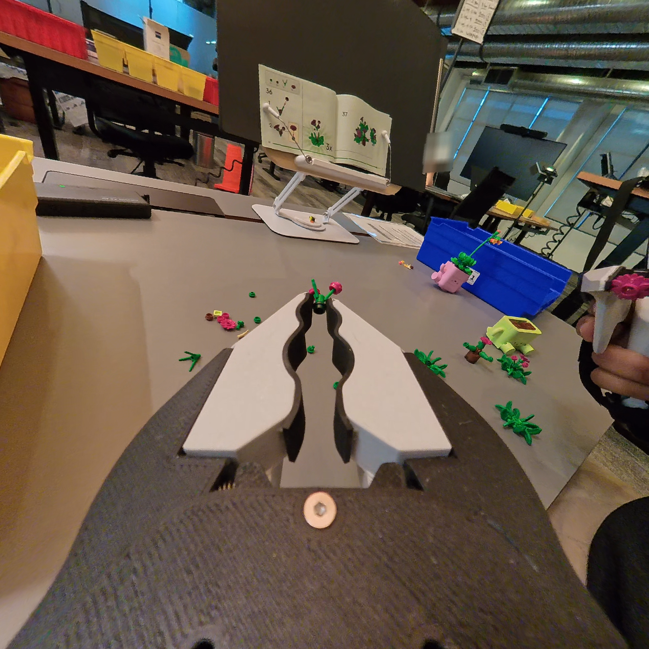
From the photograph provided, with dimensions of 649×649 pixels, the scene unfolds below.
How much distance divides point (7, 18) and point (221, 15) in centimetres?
136.3

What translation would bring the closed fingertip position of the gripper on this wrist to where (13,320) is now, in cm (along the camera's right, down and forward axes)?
(-23.0, 1.2, 4.9)

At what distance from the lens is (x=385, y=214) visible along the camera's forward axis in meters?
3.458

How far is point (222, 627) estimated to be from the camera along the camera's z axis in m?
0.038

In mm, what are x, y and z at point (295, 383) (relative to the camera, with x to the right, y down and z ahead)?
(-9, 18, 83)

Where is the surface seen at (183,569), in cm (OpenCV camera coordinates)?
(-2.2, 3.9, 4.3)

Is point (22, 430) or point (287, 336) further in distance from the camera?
point (22, 430)

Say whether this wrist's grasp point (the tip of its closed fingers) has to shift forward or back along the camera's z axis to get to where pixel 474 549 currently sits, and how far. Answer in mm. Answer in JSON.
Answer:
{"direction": "back", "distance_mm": 107}

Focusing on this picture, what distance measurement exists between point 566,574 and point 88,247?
17.00 inches

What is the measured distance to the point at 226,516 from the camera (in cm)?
4.9

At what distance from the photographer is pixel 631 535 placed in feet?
0.736

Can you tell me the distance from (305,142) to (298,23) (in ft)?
0.493

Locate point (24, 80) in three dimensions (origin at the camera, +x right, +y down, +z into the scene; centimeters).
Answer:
(-285.2, -232.1, 259.2)

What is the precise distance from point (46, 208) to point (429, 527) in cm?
48.9

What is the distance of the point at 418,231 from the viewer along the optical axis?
7.889ft

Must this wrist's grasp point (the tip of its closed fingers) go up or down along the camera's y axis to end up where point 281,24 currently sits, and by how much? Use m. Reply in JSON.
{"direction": "up", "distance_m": 0.414}

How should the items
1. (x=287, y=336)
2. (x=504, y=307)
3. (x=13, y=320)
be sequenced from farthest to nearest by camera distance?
1. (x=504, y=307)
2. (x=13, y=320)
3. (x=287, y=336)

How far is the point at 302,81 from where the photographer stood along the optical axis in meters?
0.422

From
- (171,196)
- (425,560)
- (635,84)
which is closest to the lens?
(425,560)

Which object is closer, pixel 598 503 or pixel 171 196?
pixel 598 503

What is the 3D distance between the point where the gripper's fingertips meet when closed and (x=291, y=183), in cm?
46.6

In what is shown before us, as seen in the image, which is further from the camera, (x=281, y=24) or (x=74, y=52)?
(x=74, y=52)

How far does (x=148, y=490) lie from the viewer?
0.056 m

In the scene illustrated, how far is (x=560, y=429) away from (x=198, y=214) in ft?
2.052

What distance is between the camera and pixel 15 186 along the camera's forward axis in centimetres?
19.7

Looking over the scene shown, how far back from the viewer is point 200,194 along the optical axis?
1.886 feet

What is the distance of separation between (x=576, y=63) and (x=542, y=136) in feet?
3.173
